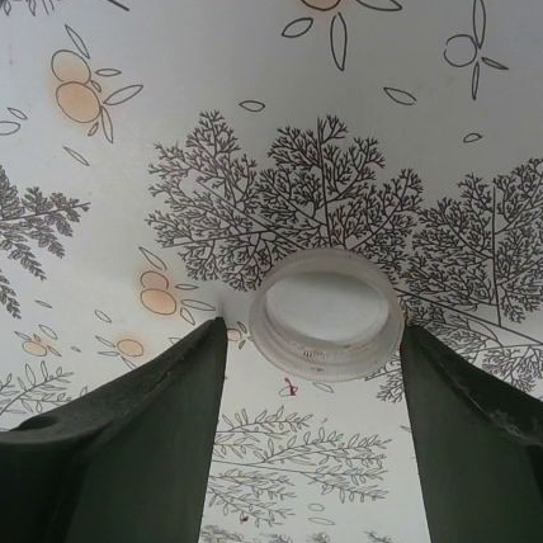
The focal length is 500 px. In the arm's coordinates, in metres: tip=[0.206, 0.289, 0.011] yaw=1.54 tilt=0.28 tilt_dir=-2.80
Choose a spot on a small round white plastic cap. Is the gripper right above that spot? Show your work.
Small round white plastic cap: pixel (325, 312)
Going straight down, the gripper lands at: (312, 332)
Gap right in the image ≈ 0.004 m
Gap up in the image ≈ 0.007 m
Image right, in the arm's axes = (cos(yaw), sin(yaw)) = (cos(1.54), sin(1.54)) = (0.031, 1.000)
Image up, in the arm's axes = (-sin(yaw), cos(yaw)) = (-1.000, 0.031)
Move = gap right * image right + gap up * image up = 0.004 * (0.031, 1.000) + 0.007 * (-1.000, 0.031) = (-0.007, 0.004) m
Target = tip + move = (0.206, 0.289) + (-0.007, 0.004) = (0.199, 0.293) m
Distance to move = sqrt((-0.007)^2 + 0.004^2) = 0.008 m
Lined up (within 0.02 m)? 0.008 < 0.02, so yes
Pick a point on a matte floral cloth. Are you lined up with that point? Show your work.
Matte floral cloth: pixel (291, 94)
Going straight down, the gripper lands at: (312, 332)
Gap right in the image ≈ -0.005 m
Gap up in the image ≈ 0.069 m
Image right, in the arm's axes = (cos(yaw), sin(yaw)) = (cos(1.54), sin(1.54)) = (0.031, 1.000)
Image up, in the arm's axes = (-sin(yaw), cos(yaw)) = (-1.000, 0.031)
Move = gap right * image right + gap up * image up = -0.005 * (0.031, 1.000) + 0.069 * (-1.000, 0.031) = (-0.069, -0.003) m
Target = tip + move = (0.206, 0.289) + (-0.069, -0.003) = (0.137, 0.286) m
Distance to move = sqrt((-0.069)^2 + (-0.003)^2) = 0.069 m
Lined up (within 0.02 m)? 0.069 >= 0.02, so no
